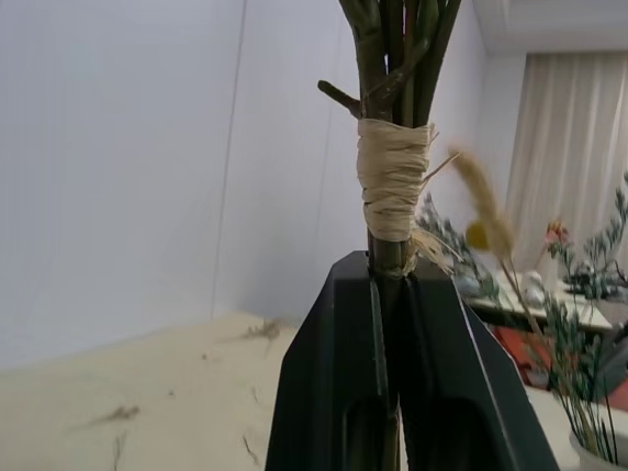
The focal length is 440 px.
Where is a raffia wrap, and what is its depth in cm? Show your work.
Position in the image: (394, 181)
Opposite edges: (387, 240), (396, 124)
Size in the image = sqrt((396 - 387)^2 + (240 - 124)^2) = 116 px
Real size: about 2.0 cm
Depth = focal length * real size / size in the image = 440 * 2.0 / 116 = 7.6 cm
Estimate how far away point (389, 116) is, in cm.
7.5
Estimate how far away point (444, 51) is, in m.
0.07
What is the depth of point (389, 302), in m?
0.08
